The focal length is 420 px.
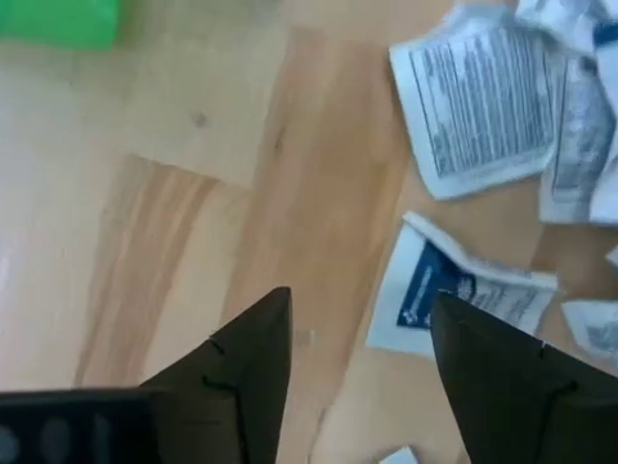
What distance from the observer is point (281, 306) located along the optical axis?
0.312ft

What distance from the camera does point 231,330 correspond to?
0.081m

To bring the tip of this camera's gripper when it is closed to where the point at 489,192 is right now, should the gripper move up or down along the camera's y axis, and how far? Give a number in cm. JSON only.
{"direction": "up", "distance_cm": 3.1}

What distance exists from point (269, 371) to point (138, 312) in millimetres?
74

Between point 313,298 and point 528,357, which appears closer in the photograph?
point 528,357

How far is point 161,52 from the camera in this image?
0.404ft

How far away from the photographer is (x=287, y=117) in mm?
123

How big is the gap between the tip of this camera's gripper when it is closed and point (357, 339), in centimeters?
2.6

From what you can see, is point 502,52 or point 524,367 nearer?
point 524,367

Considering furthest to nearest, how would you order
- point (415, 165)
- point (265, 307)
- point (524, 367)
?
1. point (415, 165)
2. point (265, 307)
3. point (524, 367)

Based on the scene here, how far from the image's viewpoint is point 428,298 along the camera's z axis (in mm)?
125

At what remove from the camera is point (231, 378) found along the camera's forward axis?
0.063m

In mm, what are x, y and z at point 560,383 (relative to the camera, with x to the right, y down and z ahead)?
(37, 23, 60)

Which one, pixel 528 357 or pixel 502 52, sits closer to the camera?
pixel 528 357

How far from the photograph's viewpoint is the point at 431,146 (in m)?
0.117

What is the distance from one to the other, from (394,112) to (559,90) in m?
0.044

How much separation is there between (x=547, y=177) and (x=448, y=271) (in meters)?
0.038

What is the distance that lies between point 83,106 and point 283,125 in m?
0.061

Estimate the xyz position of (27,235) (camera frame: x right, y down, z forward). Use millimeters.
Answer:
(-89, 1, 136)

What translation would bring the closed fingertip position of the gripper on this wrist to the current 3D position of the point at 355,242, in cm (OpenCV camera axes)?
(-0.1, -1.7, 1.8)

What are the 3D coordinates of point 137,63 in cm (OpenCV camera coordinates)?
(-5.0, -4.9, 12.4)

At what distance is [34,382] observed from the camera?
0.474 ft

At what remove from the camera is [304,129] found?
0.123 meters

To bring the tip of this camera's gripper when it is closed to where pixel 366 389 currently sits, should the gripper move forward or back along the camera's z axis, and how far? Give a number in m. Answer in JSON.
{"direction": "forward", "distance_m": 0.025}

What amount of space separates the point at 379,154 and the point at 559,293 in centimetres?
6.8

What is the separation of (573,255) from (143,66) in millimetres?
139

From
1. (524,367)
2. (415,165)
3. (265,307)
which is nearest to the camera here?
(524,367)
